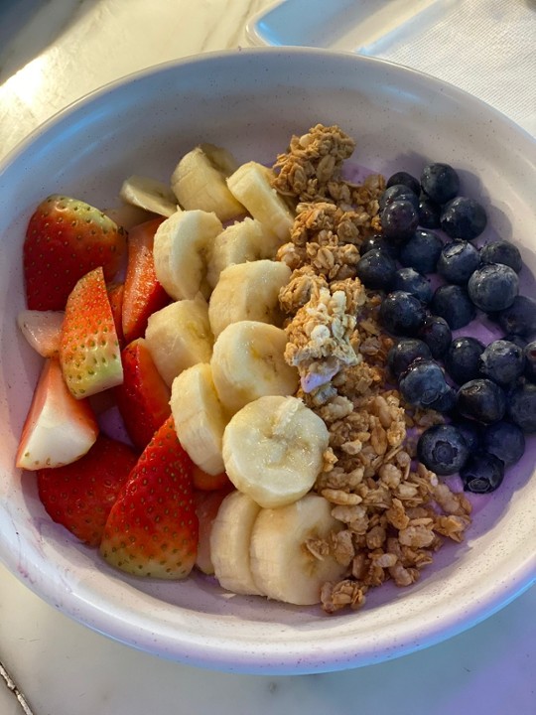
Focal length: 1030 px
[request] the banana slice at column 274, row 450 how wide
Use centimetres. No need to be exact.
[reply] About 3 centimetres across.
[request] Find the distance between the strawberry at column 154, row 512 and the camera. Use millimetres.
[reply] Roughly 264 millimetres.
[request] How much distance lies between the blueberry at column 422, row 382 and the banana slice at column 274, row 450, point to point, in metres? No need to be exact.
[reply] The distance is about 0.04 metres.
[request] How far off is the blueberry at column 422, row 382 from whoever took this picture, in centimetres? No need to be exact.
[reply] Looks like 27 centimetres.
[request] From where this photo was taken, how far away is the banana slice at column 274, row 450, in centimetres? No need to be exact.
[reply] Roughly 26 centimetres.
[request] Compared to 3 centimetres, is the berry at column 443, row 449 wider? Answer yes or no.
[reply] no
